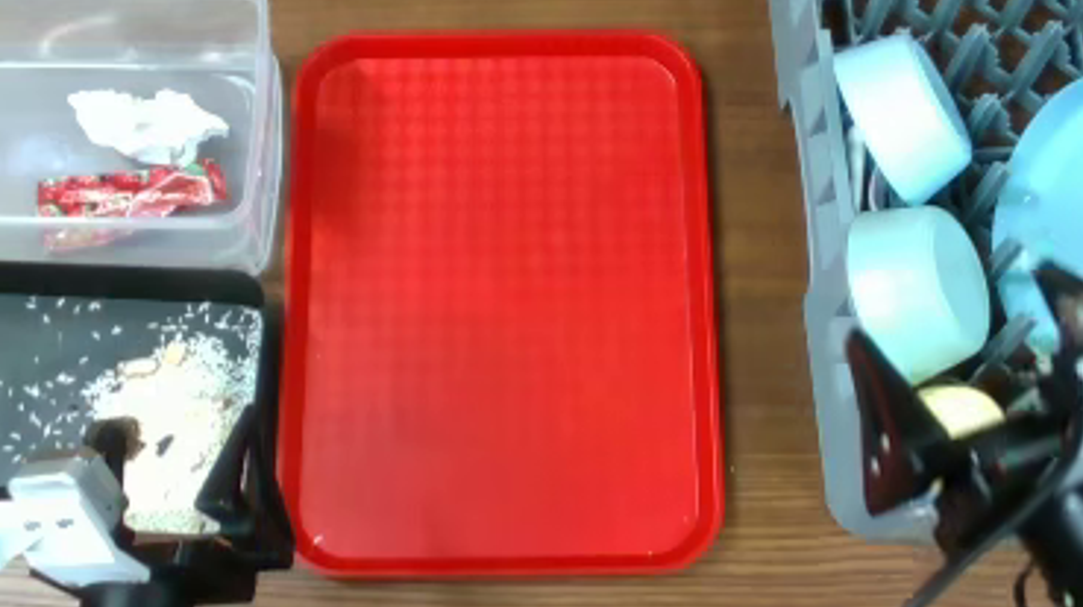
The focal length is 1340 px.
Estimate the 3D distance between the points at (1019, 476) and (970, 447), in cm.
2.2
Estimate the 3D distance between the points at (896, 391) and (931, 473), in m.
0.039
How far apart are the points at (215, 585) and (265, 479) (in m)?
0.064
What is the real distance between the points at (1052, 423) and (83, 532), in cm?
47.4
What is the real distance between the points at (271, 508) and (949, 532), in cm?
35.4
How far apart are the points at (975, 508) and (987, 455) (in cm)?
2.2
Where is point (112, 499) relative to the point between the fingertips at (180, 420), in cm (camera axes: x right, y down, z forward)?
-4.2, 4.6, 1.3
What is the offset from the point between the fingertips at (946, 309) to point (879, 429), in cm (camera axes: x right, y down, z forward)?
-3.5, 5.4, -1.8
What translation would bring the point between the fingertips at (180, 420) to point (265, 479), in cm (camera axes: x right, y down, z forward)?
5.4, 3.1, -2.8
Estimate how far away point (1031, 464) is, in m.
0.531
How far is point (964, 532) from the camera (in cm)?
55.4
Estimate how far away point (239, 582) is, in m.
0.703
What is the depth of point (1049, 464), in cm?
53.1
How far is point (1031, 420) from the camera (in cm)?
53.9
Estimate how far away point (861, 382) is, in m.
0.594
